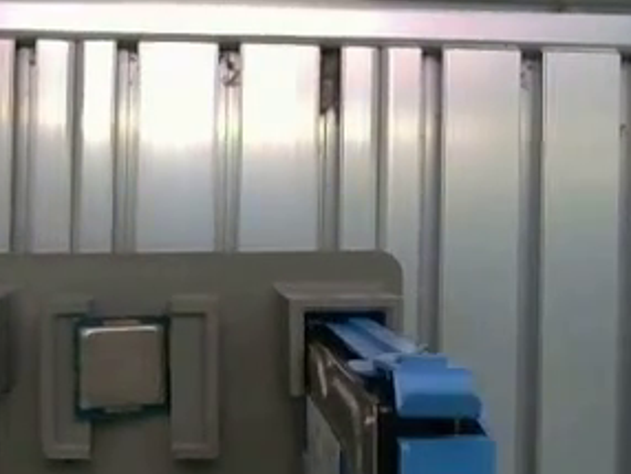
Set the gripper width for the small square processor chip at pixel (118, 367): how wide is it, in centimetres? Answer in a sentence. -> The width of the small square processor chip at pixel (118, 367) is 3.2 centimetres.
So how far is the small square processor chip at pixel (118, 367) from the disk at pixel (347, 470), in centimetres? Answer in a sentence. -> The vector from the small square processor chip at pixel (118, 367) to the disk at pixel (347, 470) has a length of 12.8 centimetres.
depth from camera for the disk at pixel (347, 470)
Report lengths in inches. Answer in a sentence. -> The distance between the lens and the disk at pixel (347, 470) is 8.5 inches.
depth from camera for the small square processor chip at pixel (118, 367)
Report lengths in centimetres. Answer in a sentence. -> The depth of the small square processor chip at pixel (118, 367) is 32.3 centimetres.
